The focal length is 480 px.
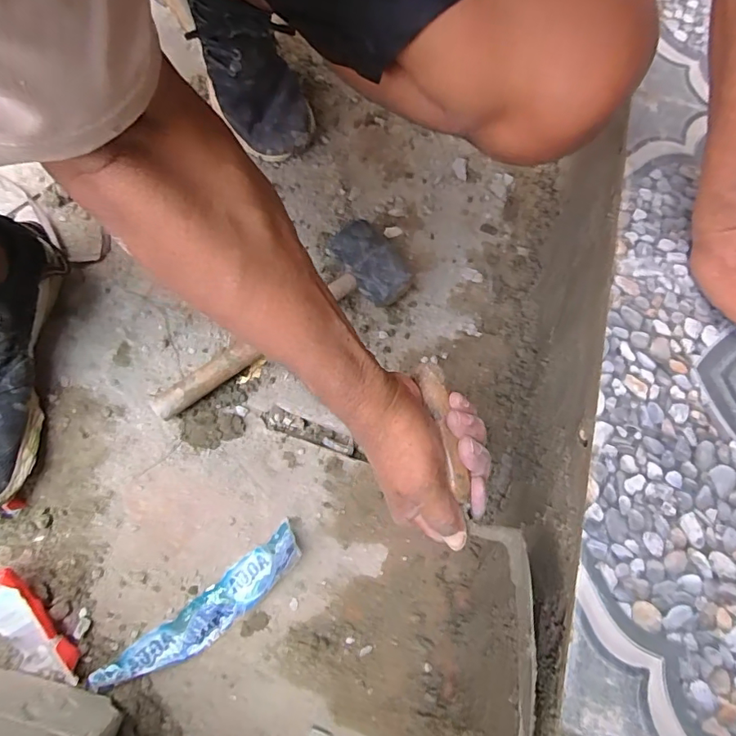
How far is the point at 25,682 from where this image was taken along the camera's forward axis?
39.7 centimetres

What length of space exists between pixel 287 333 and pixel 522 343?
32.8cm

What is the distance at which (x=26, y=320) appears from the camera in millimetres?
437

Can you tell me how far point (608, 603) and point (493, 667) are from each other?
0.14 metres

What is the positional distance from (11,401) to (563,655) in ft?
1.56

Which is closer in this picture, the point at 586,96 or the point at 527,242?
the point at 586,96

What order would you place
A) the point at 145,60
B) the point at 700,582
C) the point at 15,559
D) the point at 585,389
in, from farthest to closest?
the point at 15,559 > the point at 585,389 > the point at 700,582 > the point at 145,60

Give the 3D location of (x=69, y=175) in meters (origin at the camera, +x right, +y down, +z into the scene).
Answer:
(-0.162, -0.104, 0.261)

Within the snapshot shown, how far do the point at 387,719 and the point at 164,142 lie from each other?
490 millimetres

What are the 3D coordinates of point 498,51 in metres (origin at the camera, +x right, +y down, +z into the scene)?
(0.089, -0.216, 0.330)

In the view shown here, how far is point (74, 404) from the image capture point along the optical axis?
473 mm

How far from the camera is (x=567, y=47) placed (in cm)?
32.0

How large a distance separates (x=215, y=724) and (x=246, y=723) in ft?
0.09

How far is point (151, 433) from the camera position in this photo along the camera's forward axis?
48.6cm

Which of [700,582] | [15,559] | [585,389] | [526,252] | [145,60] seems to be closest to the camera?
[145,60]

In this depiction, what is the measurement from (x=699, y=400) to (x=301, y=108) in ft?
1.74

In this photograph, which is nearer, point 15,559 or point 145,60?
point 145,60

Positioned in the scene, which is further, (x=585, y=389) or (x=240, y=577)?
(x=240, y=577)

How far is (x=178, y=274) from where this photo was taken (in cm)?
29.5

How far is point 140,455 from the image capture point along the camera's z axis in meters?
0.48

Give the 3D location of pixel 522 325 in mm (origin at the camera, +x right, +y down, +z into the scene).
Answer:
(177, -49, 554)

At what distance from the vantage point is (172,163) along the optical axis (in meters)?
0.28

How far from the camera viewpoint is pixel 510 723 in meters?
0.34
